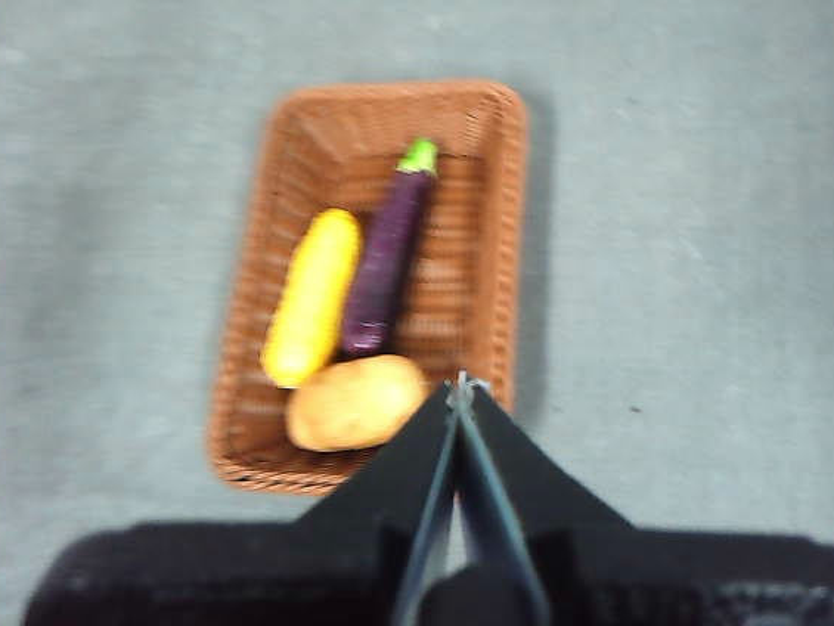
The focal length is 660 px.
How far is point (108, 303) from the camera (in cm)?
54.7
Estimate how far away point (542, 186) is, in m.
0.526
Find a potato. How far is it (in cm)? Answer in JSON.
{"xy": [352, 405], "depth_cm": 41.4}
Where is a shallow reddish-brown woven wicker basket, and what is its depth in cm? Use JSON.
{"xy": [334, 139], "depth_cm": 53.2}
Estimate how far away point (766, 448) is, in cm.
44.2
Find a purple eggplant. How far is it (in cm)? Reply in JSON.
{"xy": [374, 301], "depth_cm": 45.6}
